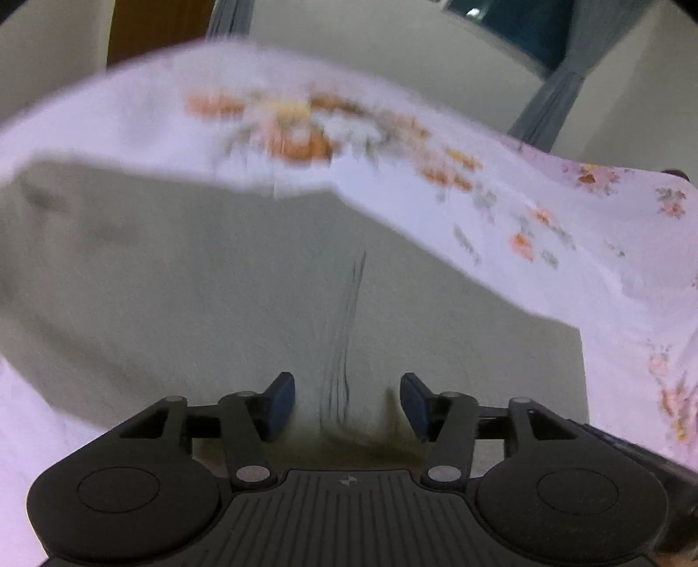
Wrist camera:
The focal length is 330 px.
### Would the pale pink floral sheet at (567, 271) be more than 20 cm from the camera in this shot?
Yes.

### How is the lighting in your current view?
Soft, fairly dim indoor light

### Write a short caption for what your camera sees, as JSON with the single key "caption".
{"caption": "A grey garment lying on a pale floral sheet in front of a black two-fingered gripper"}

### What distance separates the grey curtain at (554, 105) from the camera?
137.8 cm.

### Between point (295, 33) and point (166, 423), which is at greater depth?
Point (295, 33).

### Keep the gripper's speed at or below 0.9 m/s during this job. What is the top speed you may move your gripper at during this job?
I may move my gripper at up to 0.9 m/s.

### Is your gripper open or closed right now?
My gripper is open, with a clear gap between its two fingers.

